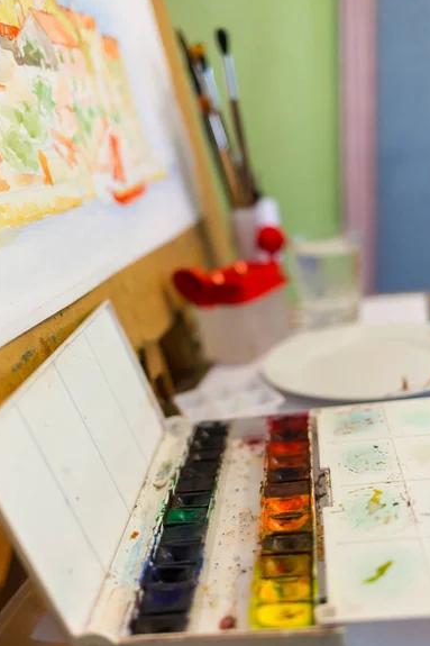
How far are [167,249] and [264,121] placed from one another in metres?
0.45

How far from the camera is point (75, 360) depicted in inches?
19.0

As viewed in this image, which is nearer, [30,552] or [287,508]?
[30,552]

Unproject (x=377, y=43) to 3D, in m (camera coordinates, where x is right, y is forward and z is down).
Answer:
(0.28, 1.07, -0.49)

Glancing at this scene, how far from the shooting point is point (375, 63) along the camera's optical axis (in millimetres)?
1085

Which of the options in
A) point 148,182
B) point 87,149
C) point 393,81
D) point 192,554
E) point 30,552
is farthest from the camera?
point 393,81

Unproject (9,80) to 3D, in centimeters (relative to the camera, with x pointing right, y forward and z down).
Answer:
(-17, 50, -20)

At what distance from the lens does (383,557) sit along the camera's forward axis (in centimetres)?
37

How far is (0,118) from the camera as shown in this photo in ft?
1.58

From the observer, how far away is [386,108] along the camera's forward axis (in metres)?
1.11

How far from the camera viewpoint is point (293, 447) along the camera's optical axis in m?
0.51

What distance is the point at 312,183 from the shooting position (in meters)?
1.17

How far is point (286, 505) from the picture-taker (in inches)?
17.4

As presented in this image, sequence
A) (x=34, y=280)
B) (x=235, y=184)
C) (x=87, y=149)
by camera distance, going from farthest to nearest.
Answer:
(x=235, y=184)
(x=87, y=149)
(x=34, y=280)

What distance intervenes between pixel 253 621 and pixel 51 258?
33cm

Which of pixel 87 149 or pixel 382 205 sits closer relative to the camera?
pixel 87 149

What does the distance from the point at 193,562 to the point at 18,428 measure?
0.47 feet

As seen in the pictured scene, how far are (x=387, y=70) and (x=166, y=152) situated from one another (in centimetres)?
50

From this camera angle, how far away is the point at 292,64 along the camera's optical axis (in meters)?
1.09

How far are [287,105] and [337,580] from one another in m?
0.94

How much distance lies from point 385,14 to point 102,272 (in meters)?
0.76

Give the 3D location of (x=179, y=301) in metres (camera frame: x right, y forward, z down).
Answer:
(-0.05, 0.81, -0.03)
